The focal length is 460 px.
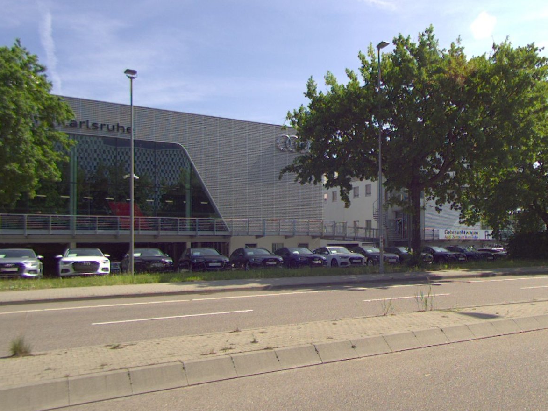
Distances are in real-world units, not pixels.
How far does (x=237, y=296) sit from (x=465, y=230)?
41955 mm

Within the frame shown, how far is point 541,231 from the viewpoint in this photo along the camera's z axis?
28397mm

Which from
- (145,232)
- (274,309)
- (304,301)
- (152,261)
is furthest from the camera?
(145,232)

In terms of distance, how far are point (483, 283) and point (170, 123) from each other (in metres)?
28.7

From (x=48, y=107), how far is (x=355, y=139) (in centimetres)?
1246

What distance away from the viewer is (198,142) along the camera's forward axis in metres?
38.0

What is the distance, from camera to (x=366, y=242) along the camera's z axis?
5170 cm

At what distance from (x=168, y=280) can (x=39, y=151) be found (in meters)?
6.21

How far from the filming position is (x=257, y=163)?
40.0 meters

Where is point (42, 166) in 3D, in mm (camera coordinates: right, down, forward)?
(-7830, -1231, 16783)

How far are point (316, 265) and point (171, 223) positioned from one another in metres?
17.2

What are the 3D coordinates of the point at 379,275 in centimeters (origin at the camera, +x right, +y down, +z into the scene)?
(420, 267, 1777)

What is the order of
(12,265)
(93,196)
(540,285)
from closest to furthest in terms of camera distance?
1. (540,285)
2. (12,265)
3. (93,196)

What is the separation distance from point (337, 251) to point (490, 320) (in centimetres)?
1816

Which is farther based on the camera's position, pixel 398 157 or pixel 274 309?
pixel 398 157

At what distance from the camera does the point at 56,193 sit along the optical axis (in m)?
50.2

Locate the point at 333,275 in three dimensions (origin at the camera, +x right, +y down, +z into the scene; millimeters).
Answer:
(2383, 2655, 18005)

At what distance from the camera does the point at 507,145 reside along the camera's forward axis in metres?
22.0

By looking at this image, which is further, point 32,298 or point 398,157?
point 398,157

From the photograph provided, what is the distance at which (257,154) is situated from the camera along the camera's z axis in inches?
1577

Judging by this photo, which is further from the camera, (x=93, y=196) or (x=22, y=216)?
(x=93, y=196)

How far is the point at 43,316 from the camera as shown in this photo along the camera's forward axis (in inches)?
367

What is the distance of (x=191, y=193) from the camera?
53.0 metres
